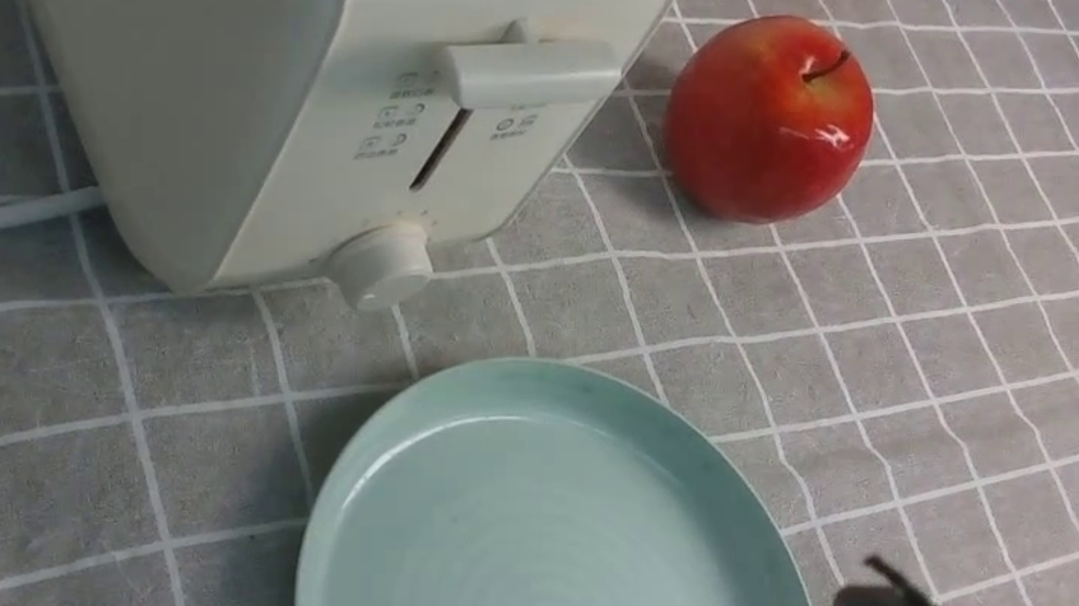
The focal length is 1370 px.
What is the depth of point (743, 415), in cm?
52.2
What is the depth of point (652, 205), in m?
0.550
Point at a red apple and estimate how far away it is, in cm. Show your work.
Pixel: (772, 112)
Endpoints: (666, 119), (872, 119)
Span in the image = 872 − 666 = 206 px
True span ≈ 8.0 cm
Depth = focal length × true span ÷ span in the image = 1370 × 8.0 ÷ 206 = 53.2 cm
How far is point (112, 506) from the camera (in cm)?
38.4
